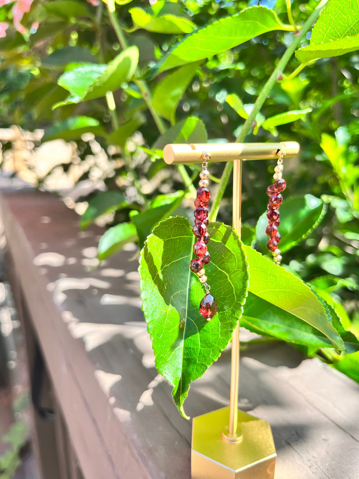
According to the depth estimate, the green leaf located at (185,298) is 200 millimetres from the camera.
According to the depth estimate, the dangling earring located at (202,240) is 185 millimetres from the camera.
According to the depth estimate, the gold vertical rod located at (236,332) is 218 millimetres from the camera.
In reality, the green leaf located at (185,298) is 36 millimetres wide.
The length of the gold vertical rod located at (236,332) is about 111 millimetres.
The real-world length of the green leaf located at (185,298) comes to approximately 68 millimetres.
